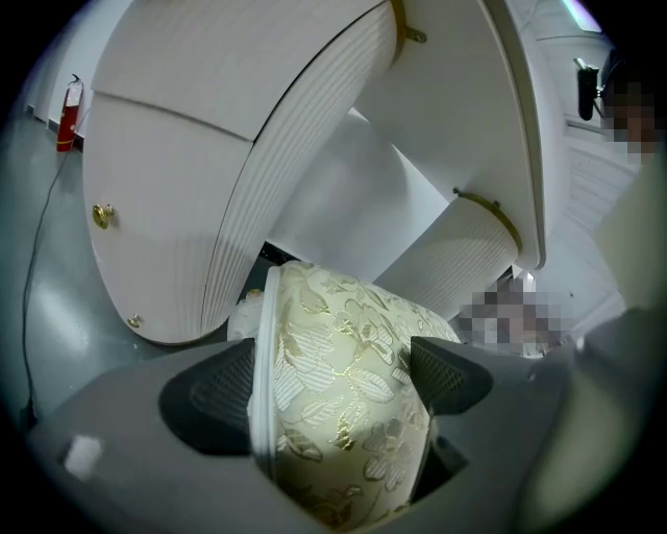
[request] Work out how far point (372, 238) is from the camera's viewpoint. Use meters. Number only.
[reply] 0.723
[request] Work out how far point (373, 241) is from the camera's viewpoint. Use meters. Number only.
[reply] 0.734
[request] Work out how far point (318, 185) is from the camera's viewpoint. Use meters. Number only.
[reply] 0.565
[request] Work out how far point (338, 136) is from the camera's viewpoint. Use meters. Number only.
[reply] 0.471
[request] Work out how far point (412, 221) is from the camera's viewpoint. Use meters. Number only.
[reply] 0.687
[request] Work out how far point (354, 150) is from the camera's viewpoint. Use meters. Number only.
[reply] 0.505
